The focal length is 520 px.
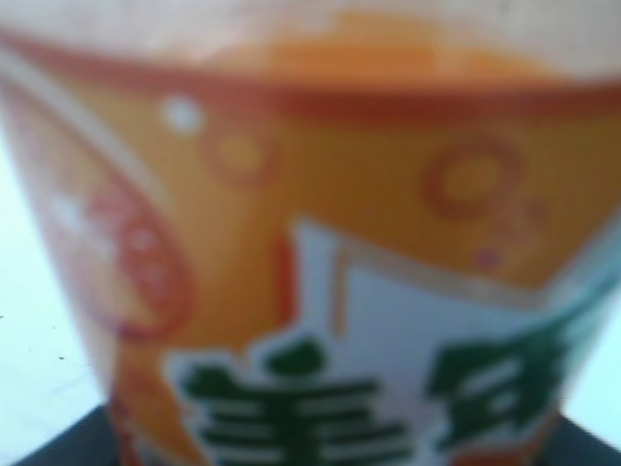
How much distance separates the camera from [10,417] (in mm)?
180

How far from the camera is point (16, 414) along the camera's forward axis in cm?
18.1

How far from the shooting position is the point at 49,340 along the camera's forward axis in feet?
0.658

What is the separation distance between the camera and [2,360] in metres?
0.197
